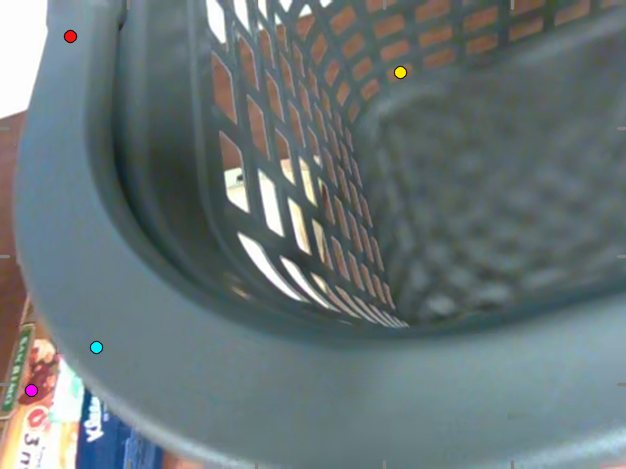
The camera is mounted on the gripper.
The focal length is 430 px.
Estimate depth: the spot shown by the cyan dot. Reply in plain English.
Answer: The camera is separated from the spot shown by the cyan dot by 2.6 inches.
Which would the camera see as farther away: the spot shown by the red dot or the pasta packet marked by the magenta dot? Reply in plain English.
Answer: Between the pasta packet marked by the magenta dot and the spot shown by the red dot, the one that lies farther from the camera is the pasta packet marked by the magenta dot.
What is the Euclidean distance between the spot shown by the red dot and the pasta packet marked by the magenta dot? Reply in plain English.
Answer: The spot shown by the red dot and the pasta packet marked by the magenta dot sit about 14.7 inches from each other.
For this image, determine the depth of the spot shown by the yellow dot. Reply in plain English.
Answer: In this image, the depth of the spot shown by the yellow dot is roughly 13.8 inches.
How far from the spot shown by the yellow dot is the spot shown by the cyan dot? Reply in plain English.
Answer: Measured point to point, the spot shown by the cyan dot and the spot shown by the yellow dot are 13.4 inches apart.
